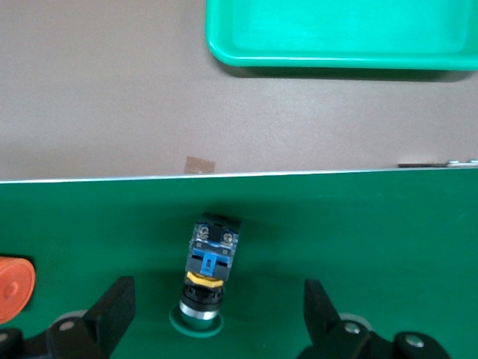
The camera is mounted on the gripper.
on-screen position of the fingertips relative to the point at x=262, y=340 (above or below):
Above
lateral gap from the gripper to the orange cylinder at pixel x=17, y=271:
Left by 0.156 m
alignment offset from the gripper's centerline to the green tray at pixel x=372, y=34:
Right by 0.133 m; up by 0.182 m
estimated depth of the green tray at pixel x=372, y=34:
0.264 m
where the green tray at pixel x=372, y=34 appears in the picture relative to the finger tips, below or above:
Above
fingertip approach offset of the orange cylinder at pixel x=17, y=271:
0.050 m
